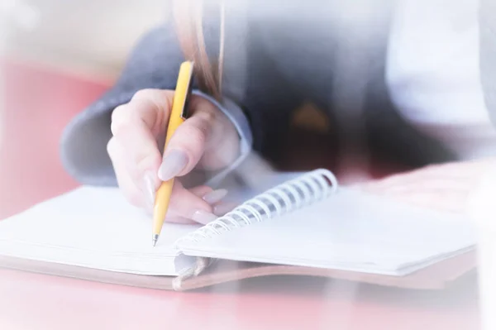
How far from the camera would you say the pen clip at pixel (188, 96) is?
About 59.5 cm.
What's the camera's distance to the metal spiral binding at pixel (271, 203)?
About 58.1 cm.
What's the distance from my viewpoint to the yellow pen at pixel (172, 127)?
About 57.6 cm.
